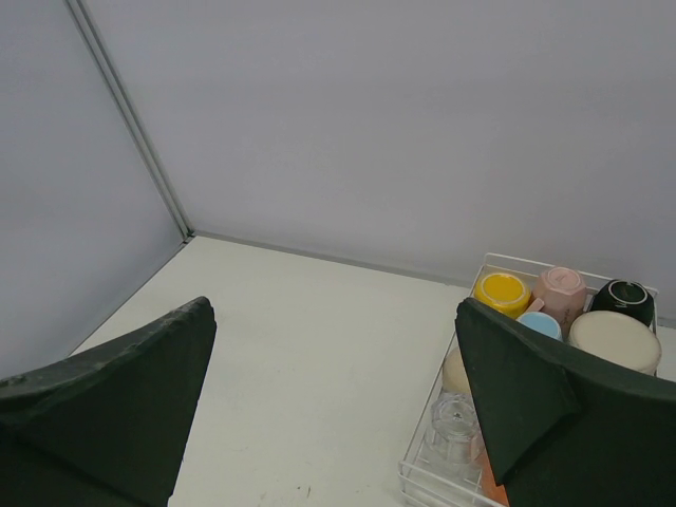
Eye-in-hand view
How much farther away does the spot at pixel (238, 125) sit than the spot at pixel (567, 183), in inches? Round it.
8 in
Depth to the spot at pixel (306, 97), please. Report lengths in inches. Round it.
29 in
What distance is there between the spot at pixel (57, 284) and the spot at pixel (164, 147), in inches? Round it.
16 in
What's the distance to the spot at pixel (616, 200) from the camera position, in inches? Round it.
25 in
